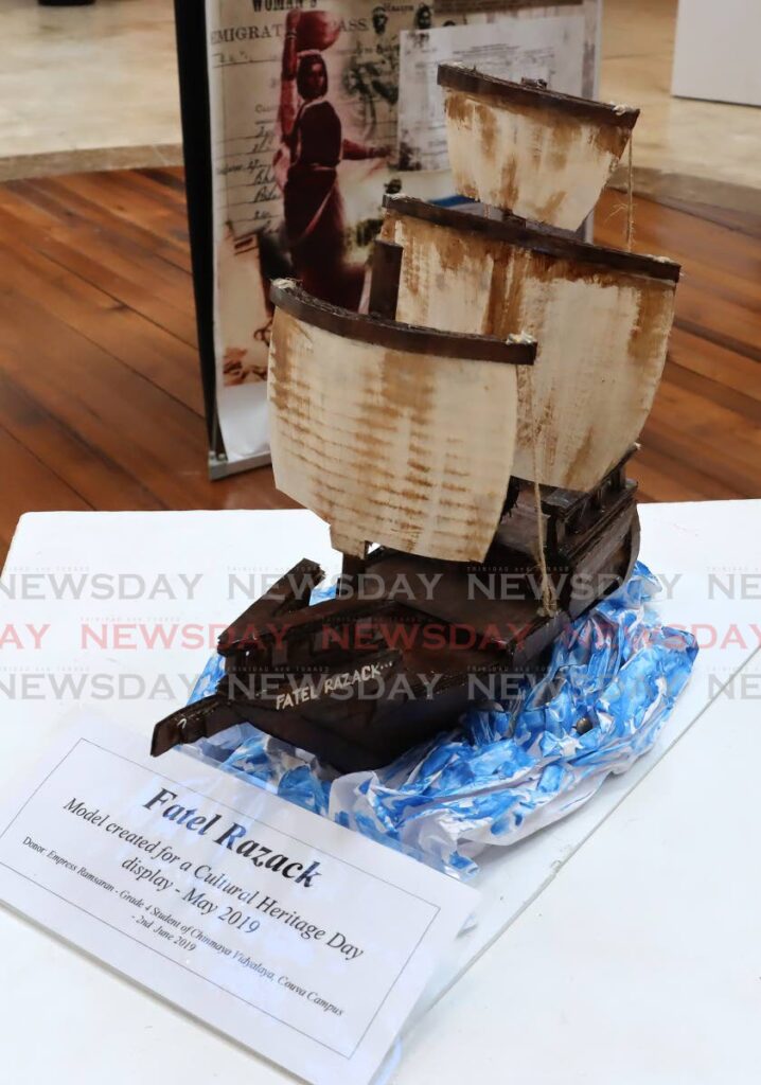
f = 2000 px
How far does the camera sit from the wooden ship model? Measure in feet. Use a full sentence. The wooden ship model appears at a camera distance of 4.3ft.
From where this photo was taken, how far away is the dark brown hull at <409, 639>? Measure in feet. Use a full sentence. The depth of the dark brown hull at <409, 639> is 4.5ft.
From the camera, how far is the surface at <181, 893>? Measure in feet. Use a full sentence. The range from the camera to the surface at <181, 893> is 4.4ft.
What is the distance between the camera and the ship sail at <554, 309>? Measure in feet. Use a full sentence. The depth of the ship sail at <554, 309> is 4.6ft.
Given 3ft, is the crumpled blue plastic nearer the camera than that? no
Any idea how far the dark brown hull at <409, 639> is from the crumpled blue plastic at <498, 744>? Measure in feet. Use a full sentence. The crumpled blue plastic at <498, 744> lies at a distance from the dark brown hull at <409, 639> of about 0.4ft.
